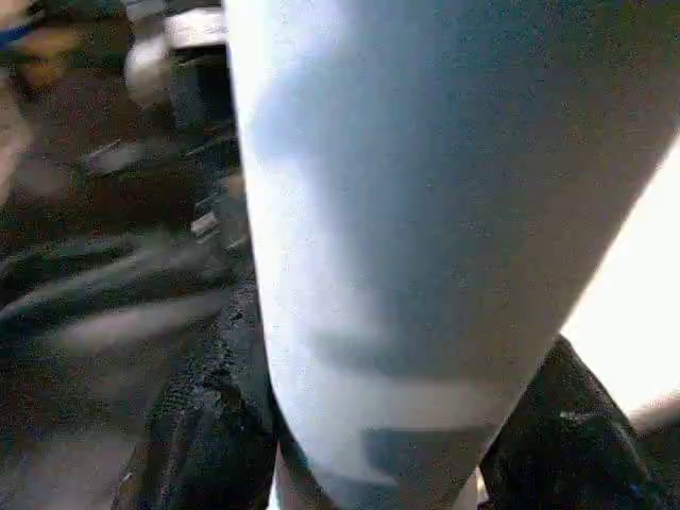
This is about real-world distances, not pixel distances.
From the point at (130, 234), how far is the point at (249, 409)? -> 187 mm
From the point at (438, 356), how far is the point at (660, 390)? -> 176 mm
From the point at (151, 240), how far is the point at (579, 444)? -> 210 mm
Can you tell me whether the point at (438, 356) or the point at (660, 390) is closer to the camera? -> the point at (438, 356)
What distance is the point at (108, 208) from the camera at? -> 233 mm
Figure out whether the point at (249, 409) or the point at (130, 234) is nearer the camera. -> the point at (249, 409)
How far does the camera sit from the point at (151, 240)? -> 219 mm
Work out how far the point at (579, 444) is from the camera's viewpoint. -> 64 mm
